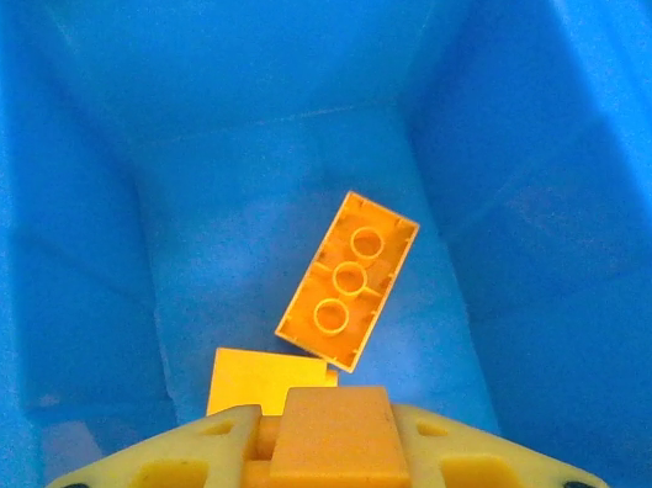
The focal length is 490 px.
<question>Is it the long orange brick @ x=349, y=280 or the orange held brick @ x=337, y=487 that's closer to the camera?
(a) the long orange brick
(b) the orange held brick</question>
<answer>b</answer>
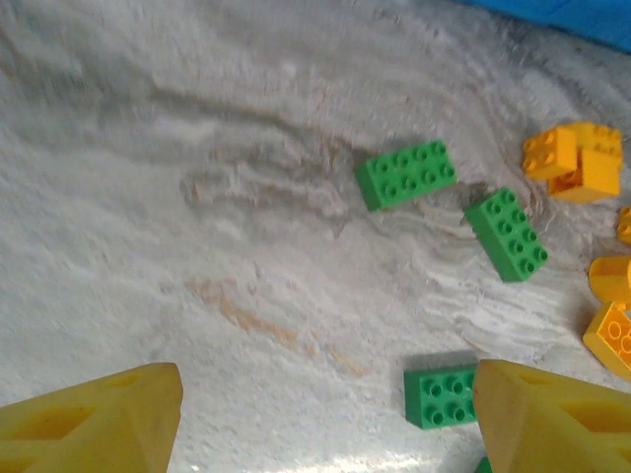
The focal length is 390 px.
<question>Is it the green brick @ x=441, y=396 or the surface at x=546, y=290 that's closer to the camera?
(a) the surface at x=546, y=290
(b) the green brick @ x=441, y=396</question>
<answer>b</answer>
